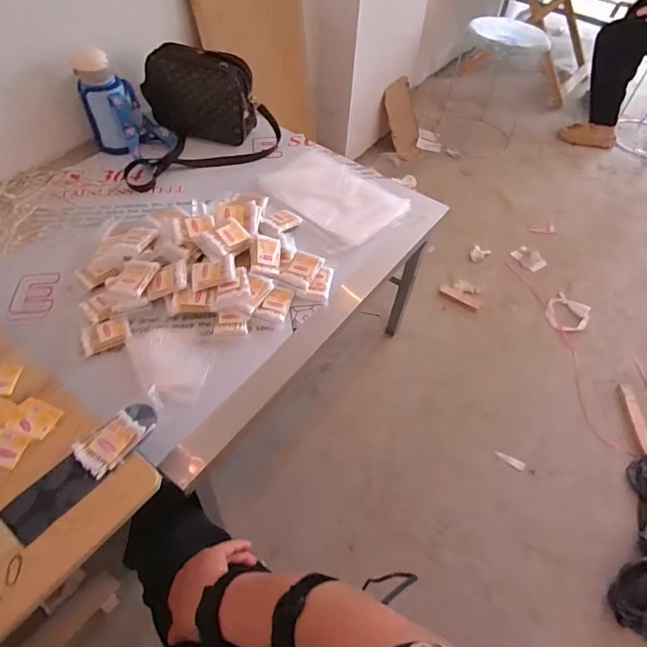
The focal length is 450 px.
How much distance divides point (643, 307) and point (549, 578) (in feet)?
3.23

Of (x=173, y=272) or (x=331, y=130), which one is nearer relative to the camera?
(x=173, y=272)

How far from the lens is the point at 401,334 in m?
1.34

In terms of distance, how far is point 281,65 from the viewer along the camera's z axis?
4.438 ft

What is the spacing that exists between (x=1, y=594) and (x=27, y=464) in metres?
0.14

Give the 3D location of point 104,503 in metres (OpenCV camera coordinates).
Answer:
(-0.253, 0.209, 0.518)

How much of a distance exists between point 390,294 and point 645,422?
0.77 m

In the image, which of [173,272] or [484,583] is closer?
[173,272]

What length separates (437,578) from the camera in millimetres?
970

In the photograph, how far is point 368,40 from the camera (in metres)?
1.50

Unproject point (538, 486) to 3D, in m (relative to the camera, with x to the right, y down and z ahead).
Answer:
(0.533, 0.404, 1.112)

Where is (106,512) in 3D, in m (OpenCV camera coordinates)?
(-0.248, 0.216, 0.511)

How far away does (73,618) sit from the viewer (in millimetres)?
822

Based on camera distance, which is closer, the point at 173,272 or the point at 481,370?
the point at 173,272

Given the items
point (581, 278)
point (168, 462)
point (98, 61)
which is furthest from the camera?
point (581, 278)

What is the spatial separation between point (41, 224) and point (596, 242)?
180.1 cm

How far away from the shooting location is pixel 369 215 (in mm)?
909

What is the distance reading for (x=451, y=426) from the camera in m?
1.20

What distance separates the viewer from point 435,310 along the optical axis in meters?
1.40

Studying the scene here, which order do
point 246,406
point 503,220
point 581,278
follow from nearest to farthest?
point 246,406 → point 581,278 → point 503,220

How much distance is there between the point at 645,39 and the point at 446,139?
2.880 ft

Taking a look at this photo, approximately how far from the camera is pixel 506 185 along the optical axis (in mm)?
1862

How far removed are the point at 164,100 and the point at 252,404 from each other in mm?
788
